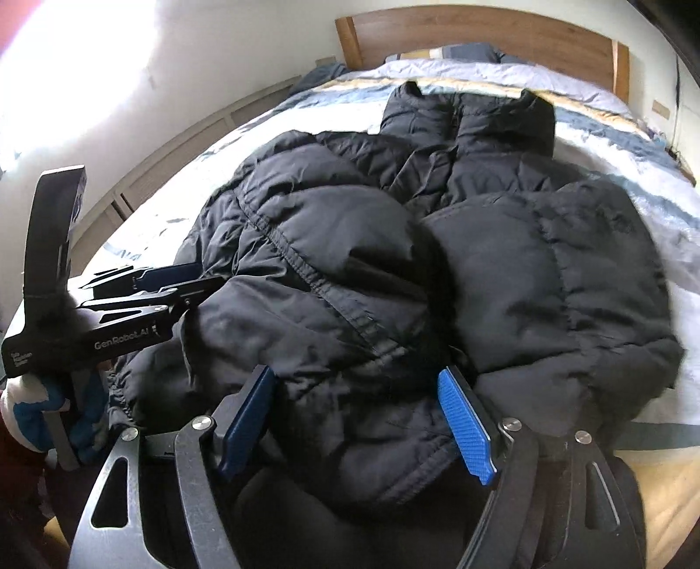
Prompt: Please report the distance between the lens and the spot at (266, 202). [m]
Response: 0.181

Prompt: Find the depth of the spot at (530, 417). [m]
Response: 0.076

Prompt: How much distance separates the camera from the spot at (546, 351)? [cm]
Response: 8.8

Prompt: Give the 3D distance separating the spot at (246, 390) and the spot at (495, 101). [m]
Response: 0.586

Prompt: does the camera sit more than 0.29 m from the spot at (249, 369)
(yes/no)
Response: no

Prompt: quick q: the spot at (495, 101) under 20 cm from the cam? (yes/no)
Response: no

